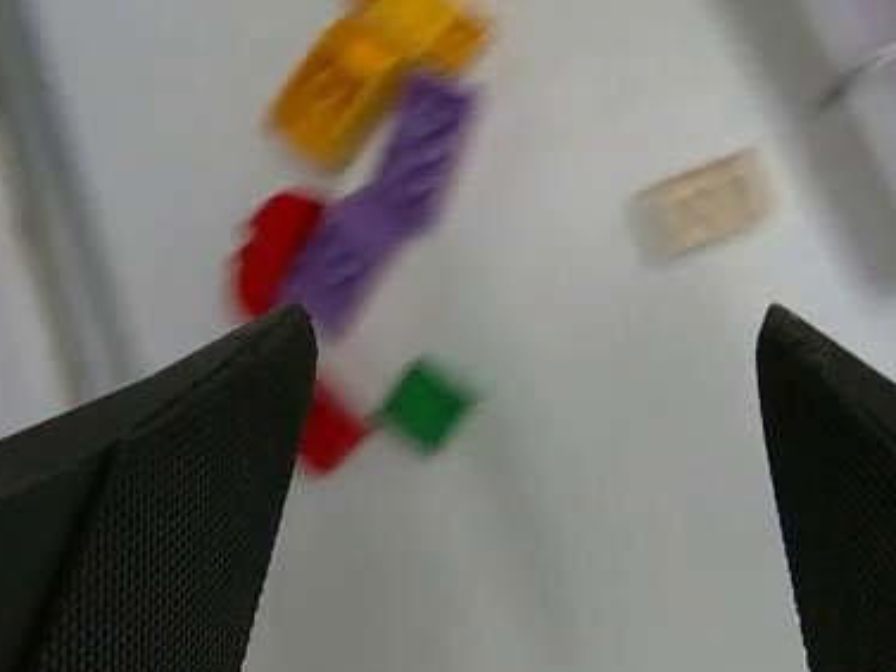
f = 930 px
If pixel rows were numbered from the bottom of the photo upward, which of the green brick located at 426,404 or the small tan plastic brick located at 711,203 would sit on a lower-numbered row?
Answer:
The green brick.
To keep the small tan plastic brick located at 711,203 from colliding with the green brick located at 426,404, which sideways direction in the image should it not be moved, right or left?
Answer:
Left.
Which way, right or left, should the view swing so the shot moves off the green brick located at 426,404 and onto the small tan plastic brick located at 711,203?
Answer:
Right.
